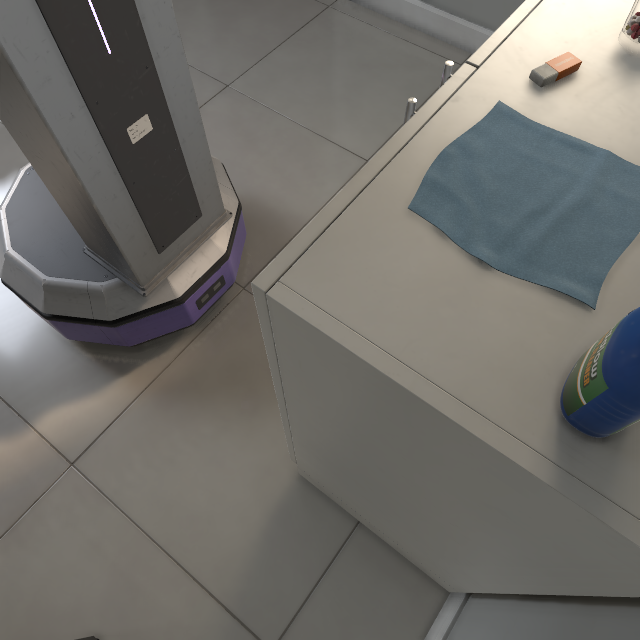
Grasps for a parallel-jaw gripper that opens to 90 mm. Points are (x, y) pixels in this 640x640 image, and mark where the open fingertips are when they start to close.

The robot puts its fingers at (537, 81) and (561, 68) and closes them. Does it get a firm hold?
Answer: No

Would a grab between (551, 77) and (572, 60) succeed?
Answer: No

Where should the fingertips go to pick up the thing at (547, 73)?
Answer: [[540, 62], [568, 82]]

